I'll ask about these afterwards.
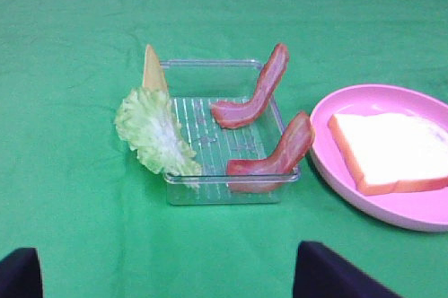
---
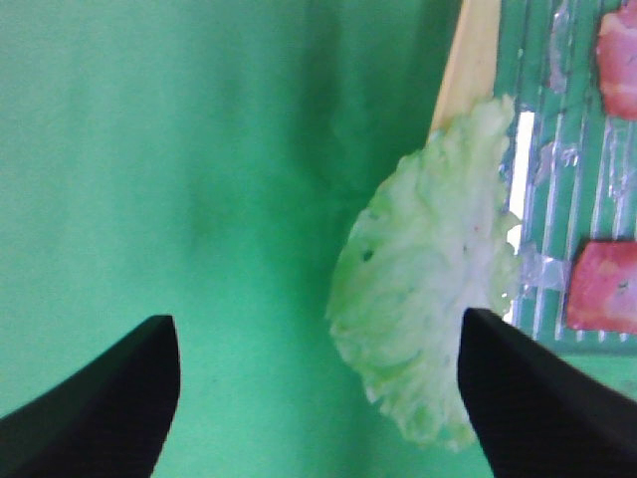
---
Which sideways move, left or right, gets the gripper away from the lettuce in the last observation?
left
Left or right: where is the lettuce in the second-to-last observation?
left
